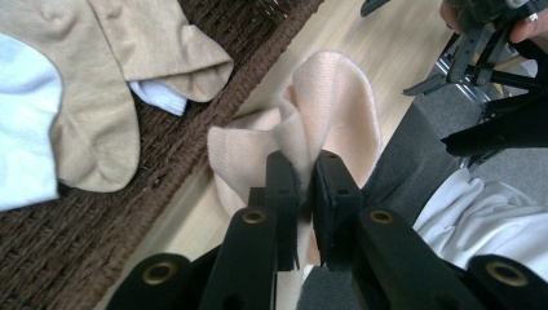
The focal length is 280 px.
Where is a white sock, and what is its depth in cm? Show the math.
Location: (22, 122)
Edge pixels: (31, 48), (31, 203)
Size in the image = 203 − 48 = 155 px
Real size ≈ 11.1 cm
Distance = focal length × real size / size in the image = 280 × 11.1 / 155 = 20.1 cm
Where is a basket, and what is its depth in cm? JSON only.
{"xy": [78, 226], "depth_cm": 22.1}
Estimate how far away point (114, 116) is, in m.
0.23
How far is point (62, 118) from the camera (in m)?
0.21
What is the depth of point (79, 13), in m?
0.20
